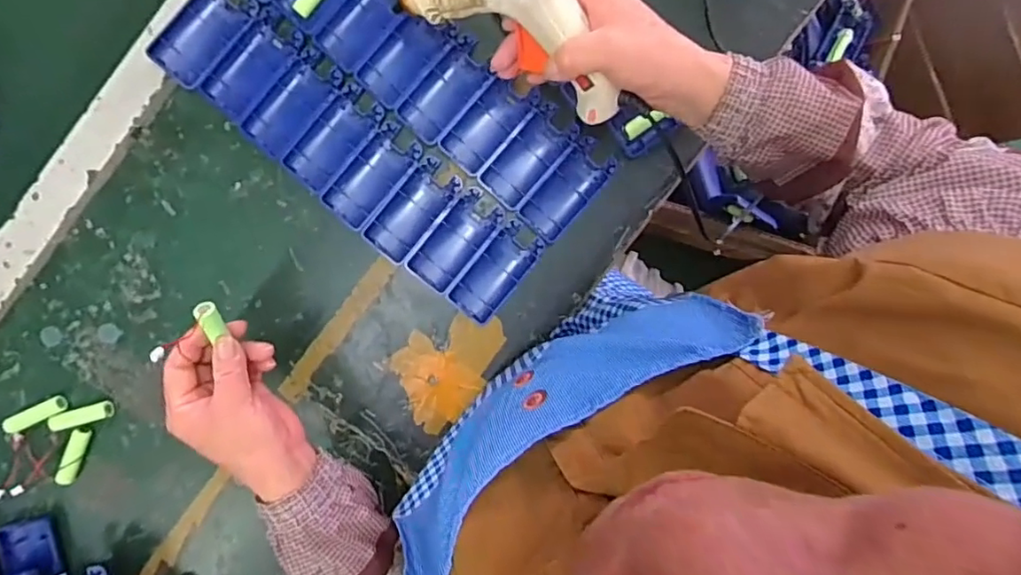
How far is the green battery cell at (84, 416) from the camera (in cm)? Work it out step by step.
Opposite edges: (47, 426), (114, 407)
Actual size ≈ 6.2 cm
Size in the image = √((114 - 47)² + (426 - 407)²) = 70 px
Focal length ≈ 570 px
Depth = focal length × actual size / size in the image = 570 × 6.2 / 70 = 50.5 cm
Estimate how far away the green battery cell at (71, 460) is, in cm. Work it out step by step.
Opposite edges: (83, 428), (63, 485)
Actual size ≈ 5.5 cm
Size in the image = √((83 - 63)² + (485 - 428)²) = 60 px
Depth = focal length × actual size / size in the image = 570 × 5.5 / 60 = 52.2 cm
